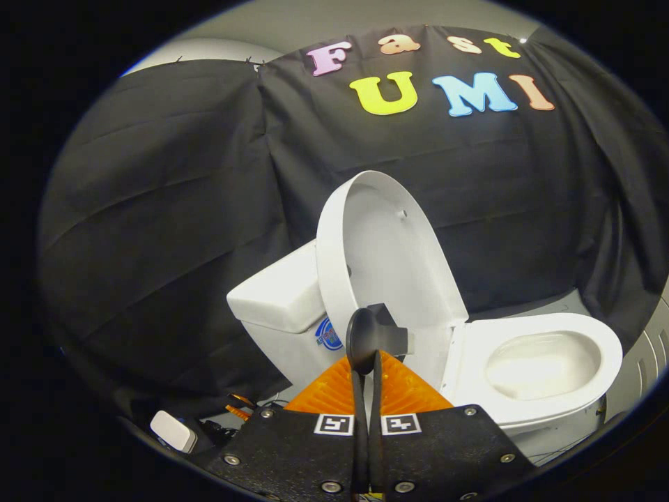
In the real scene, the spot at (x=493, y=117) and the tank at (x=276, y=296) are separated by 121.0 centimetres, point to point.
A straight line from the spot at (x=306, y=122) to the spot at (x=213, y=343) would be 116.6 centimetres long.
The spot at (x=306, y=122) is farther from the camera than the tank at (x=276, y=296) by 76.0 centimetres.
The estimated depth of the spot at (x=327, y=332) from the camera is 19.8 centimetres.
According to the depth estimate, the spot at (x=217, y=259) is 79.6 centimetres from the camera.
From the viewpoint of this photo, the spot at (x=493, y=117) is 70.0 centimetres away.
